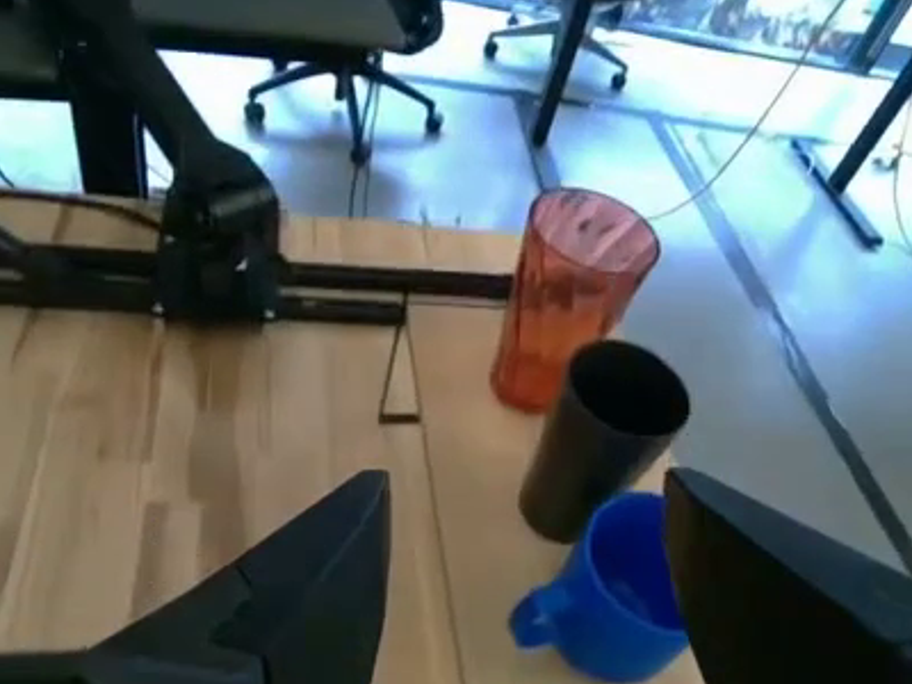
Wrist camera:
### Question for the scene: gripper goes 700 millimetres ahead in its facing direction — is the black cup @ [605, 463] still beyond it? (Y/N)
N

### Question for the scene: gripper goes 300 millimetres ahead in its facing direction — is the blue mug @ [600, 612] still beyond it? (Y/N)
N

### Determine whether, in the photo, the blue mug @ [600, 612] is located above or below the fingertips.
below

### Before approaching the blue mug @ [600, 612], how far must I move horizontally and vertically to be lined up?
right 63 millimetres, then down 202 millimetres

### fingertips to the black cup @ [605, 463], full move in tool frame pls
right 73 millimetres, then down 149 millimetres, then forward 296 millimetres

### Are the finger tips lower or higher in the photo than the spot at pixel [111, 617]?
higher

